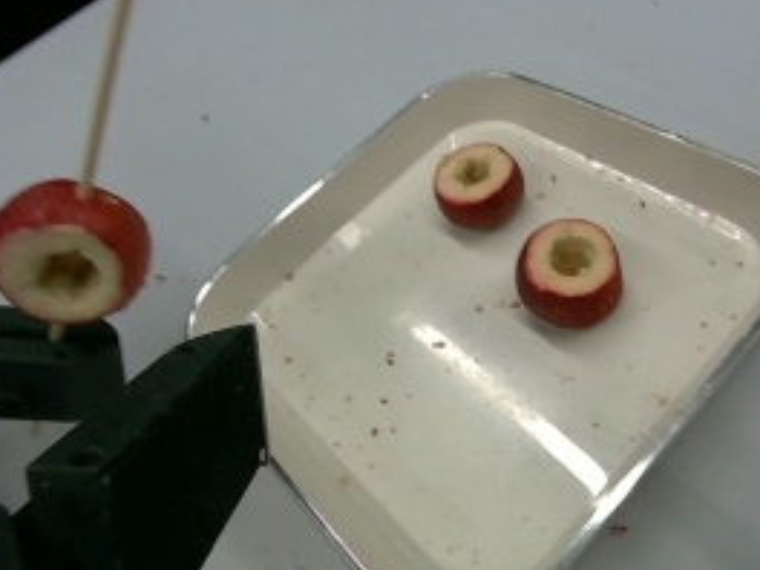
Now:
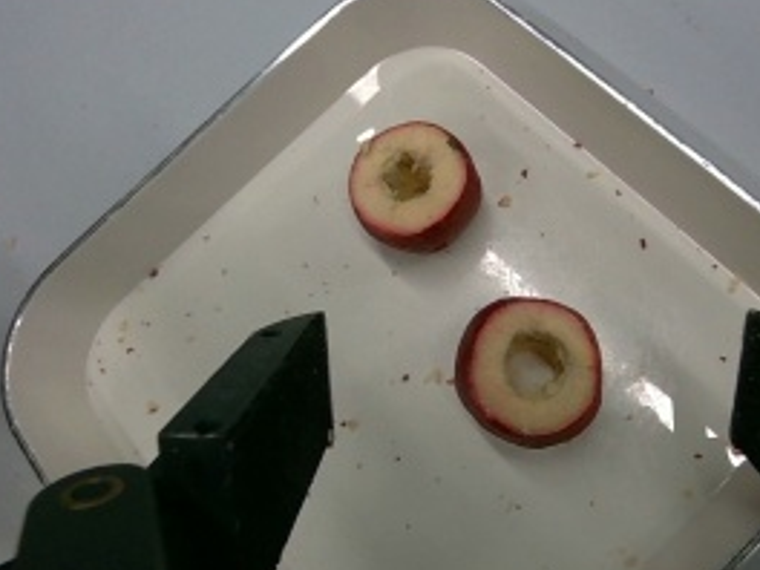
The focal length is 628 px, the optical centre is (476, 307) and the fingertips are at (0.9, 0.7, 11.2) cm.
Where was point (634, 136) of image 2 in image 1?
[624, 135]
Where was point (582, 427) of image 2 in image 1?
[611, 295]
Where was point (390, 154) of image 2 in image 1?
[460, 162]
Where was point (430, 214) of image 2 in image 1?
[489, 187]
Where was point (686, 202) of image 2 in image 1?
[667, 170]
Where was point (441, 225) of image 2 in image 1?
[498, 198]
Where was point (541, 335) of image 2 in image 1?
[573, 239]
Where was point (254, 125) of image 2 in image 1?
[364, 173]
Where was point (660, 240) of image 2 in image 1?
[654, 201]
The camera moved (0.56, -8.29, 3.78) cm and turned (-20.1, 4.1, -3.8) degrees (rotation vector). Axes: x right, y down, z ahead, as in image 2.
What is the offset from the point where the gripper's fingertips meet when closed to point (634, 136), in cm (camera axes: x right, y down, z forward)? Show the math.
In image 1: (624, 135)
Lens distortion: small
With the camera's turn undone = (624, 135) rotated by (20.1, -4.1, 3.8) degrees = (620, -122)
Parallax in y = -122 - 136 = -258 px
Pixels from centre = -122 - 307 = -429 px
Depth = (focal length * move down - pixels from centre * move ahead) / parallax = (628 * (-8.29) - (-429) * 3.78) / (-258) = (-5206.12 - (-1621.62)) / (-258) = -3584.5 / (-258) = 13.9 cm
Right of the camera = (x - centre x) * depth / focal length = (634 - 476) * 13.9 / 628 = 3.5 cm
Down from the camera = (y - centre y) * depth / focal length = (136 - 307) * 13.9 / 628 = -3.8 cm
Offset = (right, down, depth) - fingertips = (3.5, -3.8, 13.9) - (0.9, 0.7, 11.2) = (2.6, -4.5, 2.7) cm
Would closing now pinch that exact spot? no
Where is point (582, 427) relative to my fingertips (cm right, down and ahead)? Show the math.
In image 1: (611, 295)
Lens distortion: small
With the camera's turn undone = (611, 295) rotated by (20.1, -4.1, 3.8) degrees = (580, 74)
Parallax in y = 74 - 427 = -353 px
Pixels from centre = 74 - 307 = -233 px
Depth = (focal length * move down - pixels from centre * move ahead) / parallax = (628 * (-8.29) - (-233) * 3.78) / (-353) = (-5206.12 - (-880.74)) / (-353) = -4325.38 / (-353) = 12.3 cm
Right of the camera = (x - centre x) * depth / focal length = (582 - 476) * 12.3 / 628 = 2.1 cm
Down from the camera = (y - centre y) * depth / focal length = (427 - 307) * 12.3 / 628 = 2.4 cm
Offset = (right, down, depth) - fingertips = (2.1, 2.4, 12.3) - (0.9, 0.7, 11.2) = (1.2, 1.7, 1.1) cm
Would closing now pinch that exact spot? no
